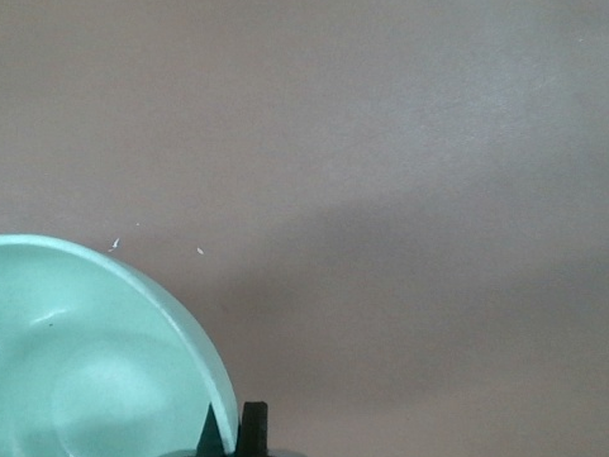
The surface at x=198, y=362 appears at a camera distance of 13.6 cm.
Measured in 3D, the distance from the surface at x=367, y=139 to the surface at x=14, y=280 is 22.8 cm.
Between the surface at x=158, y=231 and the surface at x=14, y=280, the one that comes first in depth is the surface at x=14, y=280.
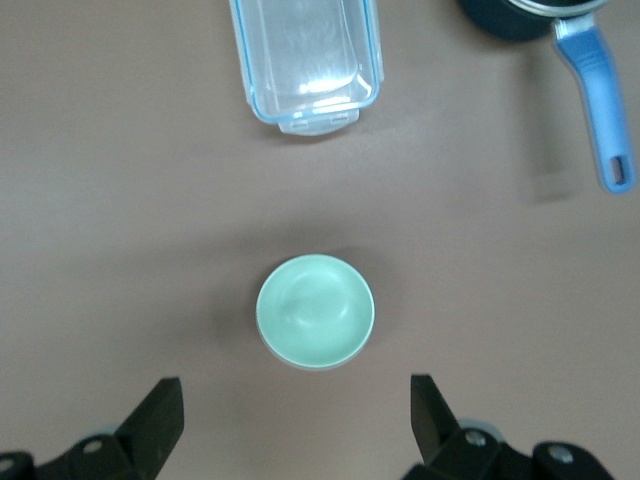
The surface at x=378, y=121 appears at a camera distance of 45.1 cm.
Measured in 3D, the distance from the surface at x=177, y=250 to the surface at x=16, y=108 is 25.2 cm.
